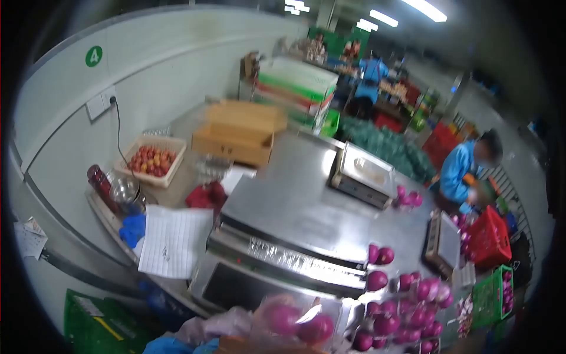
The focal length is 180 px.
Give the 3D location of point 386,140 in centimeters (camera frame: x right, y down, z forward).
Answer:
(140.6, -45.6, 219.6)

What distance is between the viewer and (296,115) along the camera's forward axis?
141.0 centimetres

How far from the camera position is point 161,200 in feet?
2.01

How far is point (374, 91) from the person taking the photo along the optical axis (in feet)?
9.64

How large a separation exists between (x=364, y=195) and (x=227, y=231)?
663mm

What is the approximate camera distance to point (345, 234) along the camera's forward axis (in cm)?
54.9

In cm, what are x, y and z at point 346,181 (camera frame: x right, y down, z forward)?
(29.9, 3.9, 83.7)

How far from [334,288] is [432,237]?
2.476 feet

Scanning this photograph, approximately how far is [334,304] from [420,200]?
0.88m

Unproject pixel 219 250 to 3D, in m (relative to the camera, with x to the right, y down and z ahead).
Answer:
(-0.193, 0.226, 0.475)

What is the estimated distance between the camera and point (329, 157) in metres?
1.09

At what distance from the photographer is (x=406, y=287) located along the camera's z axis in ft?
1.66

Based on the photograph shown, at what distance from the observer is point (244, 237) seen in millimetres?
473

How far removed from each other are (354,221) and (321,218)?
0.12 metres

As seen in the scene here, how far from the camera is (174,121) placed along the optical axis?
0.98m

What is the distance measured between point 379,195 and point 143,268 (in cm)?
106.5

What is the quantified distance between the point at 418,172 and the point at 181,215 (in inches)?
99.99

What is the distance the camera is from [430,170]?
211.5cm
